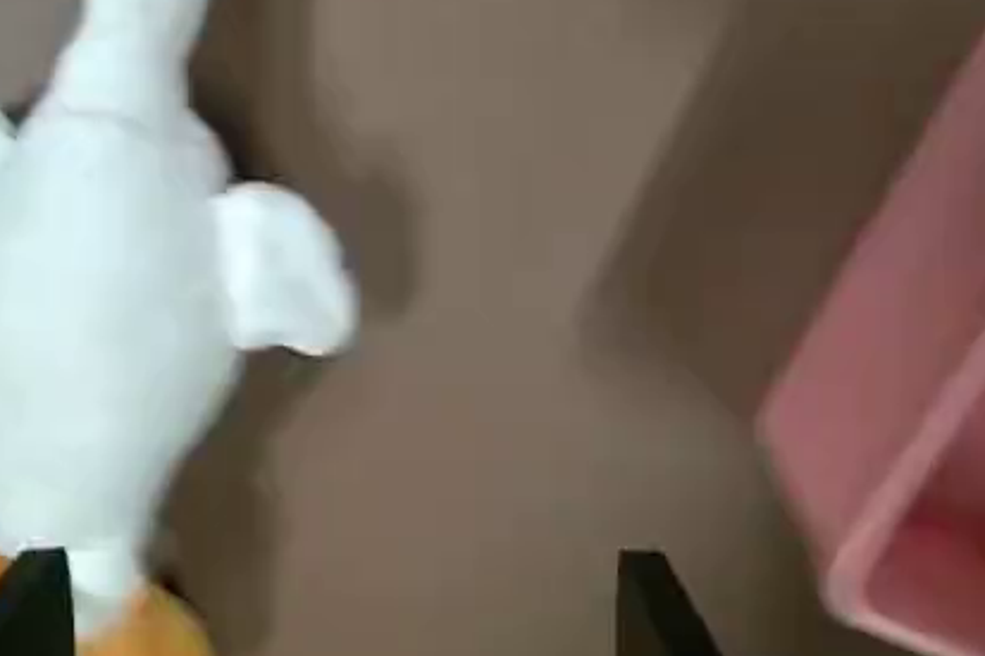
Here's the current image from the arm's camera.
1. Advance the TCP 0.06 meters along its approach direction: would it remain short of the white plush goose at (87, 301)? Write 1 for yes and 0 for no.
1
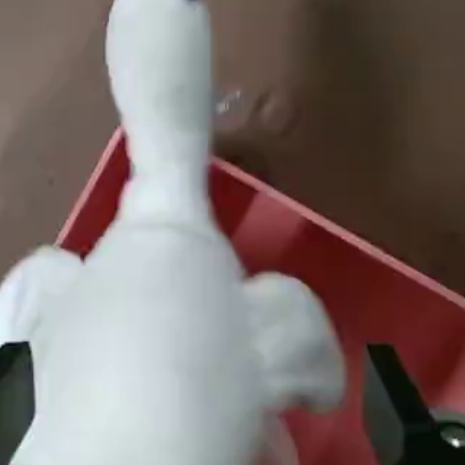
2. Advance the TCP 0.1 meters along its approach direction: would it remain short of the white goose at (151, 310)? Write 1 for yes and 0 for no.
0
